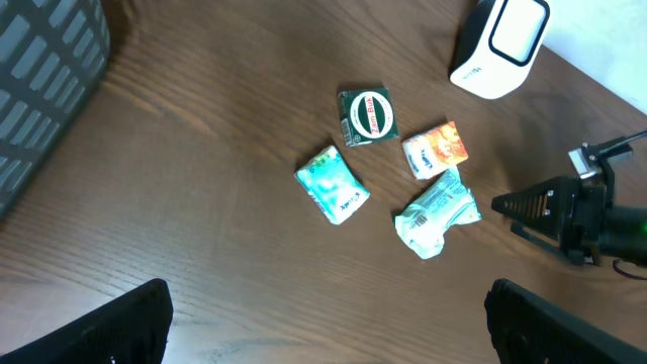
Query: For my lab report, what is the width of the round label at [371, 110] in centimetres?
Result: 5.4 cm
Query: How long is the teal packet at [329, 182] from one end to the other in centimetres?
Result: 7.5 cm
Query: At what distance from the camera does the teal packet at [329, 182] appear in centimetres?
Result: 36.0 cm
Query: In the real world, how wide is the teal packet at [329, 182] in centimetres?
Result: 5.1 cm
